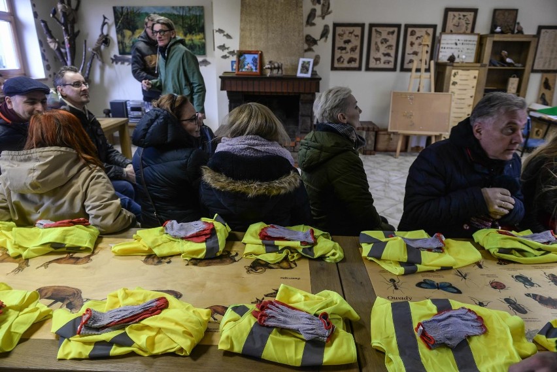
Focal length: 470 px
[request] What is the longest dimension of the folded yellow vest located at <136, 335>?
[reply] approximately 1.6 feet
